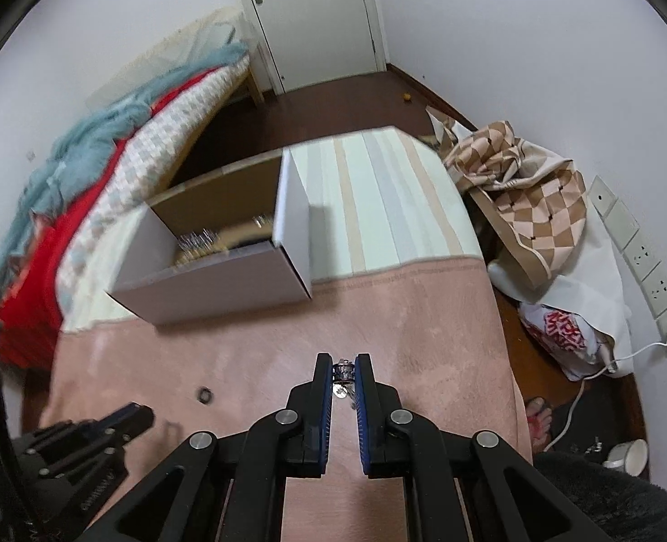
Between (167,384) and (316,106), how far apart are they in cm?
176.3

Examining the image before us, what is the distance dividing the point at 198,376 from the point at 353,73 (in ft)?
7.722

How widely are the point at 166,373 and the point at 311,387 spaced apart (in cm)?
19.5

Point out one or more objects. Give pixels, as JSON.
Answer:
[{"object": "silver beaded charm", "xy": [344, 371]}]

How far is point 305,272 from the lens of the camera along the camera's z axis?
215 millimetres

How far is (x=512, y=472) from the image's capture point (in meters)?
0.042

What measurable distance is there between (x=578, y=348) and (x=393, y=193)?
18.07 inches

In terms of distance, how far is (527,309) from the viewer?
0.497m

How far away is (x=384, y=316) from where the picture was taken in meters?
0.197

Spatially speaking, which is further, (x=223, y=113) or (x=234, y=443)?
(x=223, y=113)

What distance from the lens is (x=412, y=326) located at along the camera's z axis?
18.7 centimetres

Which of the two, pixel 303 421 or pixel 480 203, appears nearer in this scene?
pixel 303 421

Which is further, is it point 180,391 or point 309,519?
point 180,391

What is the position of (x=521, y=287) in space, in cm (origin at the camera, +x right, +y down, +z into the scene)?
(41.6, 3.0, 52.0)

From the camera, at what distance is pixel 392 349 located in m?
0.181

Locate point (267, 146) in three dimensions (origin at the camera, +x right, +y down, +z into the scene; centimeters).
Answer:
(-34.6, -65.2, 133.1)

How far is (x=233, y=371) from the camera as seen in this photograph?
19.6cm

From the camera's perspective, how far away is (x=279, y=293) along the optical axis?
0.682 ft
